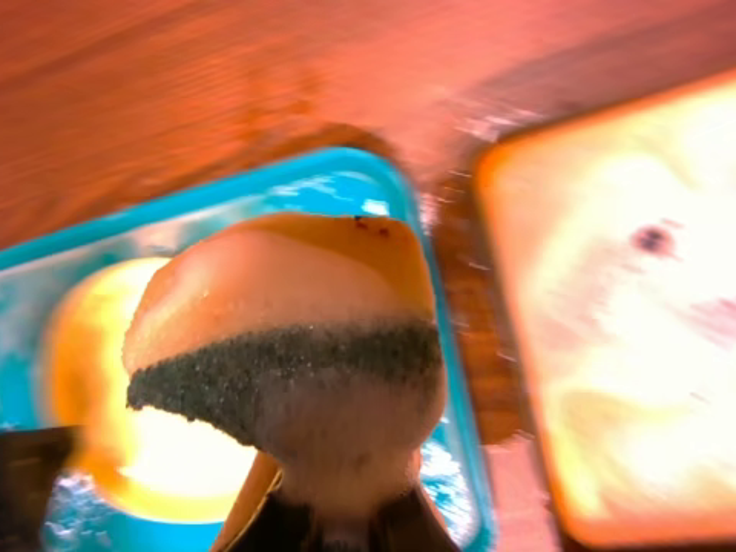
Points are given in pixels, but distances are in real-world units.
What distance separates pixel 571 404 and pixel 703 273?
0.10m

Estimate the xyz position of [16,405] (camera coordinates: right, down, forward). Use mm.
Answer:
(-301, 111, 407)

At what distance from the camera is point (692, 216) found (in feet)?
0.89

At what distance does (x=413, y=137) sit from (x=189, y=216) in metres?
0.16

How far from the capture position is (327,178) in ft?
1.03

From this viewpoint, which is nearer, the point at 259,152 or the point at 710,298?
the point at 710,298

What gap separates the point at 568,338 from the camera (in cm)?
29.7

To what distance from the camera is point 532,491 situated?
330mm

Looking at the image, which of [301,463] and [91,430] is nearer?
[301,463]

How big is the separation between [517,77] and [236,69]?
0.568 feet

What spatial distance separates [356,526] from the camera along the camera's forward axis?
66 mm

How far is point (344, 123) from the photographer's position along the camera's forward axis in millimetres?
309

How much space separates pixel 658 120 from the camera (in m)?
0.26

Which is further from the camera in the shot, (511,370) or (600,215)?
(511,370)

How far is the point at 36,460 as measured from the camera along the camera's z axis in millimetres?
292

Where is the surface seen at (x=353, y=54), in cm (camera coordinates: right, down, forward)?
(-0.9, -13.4, 29.9)

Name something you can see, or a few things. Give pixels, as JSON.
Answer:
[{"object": "sponge", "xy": [285, 315]}]

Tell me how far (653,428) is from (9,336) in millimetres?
474
